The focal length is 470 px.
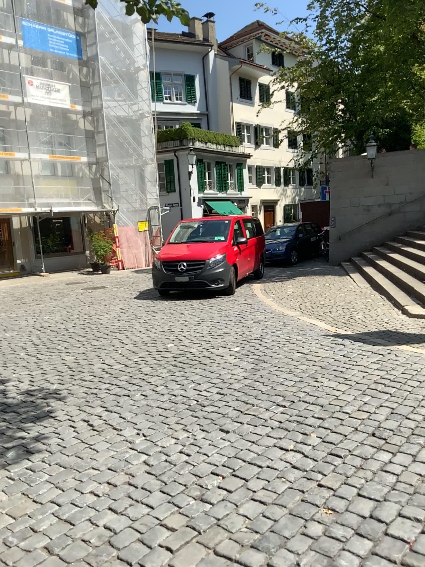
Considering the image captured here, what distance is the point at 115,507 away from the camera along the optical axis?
2.59 metres

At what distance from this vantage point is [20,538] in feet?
7.75

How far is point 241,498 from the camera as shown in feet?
8.54

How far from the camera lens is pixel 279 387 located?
426 cm

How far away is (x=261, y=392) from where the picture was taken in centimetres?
419

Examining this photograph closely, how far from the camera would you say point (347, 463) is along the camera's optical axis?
2.95 metres

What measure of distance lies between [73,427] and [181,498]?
141 centimetres

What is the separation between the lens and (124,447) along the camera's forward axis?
10.8 ft

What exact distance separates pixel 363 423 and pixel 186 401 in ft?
4.88

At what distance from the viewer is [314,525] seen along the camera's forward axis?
2.33 meters

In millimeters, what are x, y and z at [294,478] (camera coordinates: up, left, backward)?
(-1175, -485, -2787)

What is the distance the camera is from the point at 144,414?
3869 mm

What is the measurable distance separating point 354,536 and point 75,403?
267 centimetres

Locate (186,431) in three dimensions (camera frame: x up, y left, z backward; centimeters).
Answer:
(-113, 21, -350)

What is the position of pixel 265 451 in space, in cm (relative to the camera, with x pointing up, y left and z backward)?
(-115, -35, -314)
